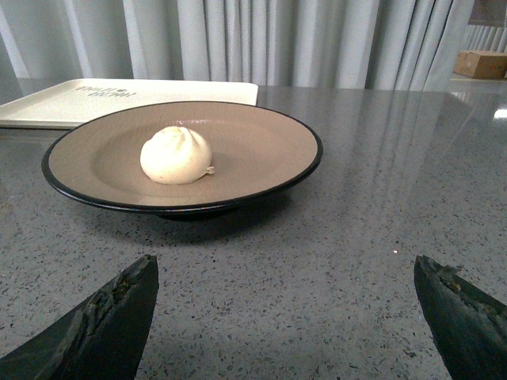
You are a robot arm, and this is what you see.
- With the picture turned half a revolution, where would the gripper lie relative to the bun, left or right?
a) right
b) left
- b)
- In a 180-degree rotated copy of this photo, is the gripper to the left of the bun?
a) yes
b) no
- a)
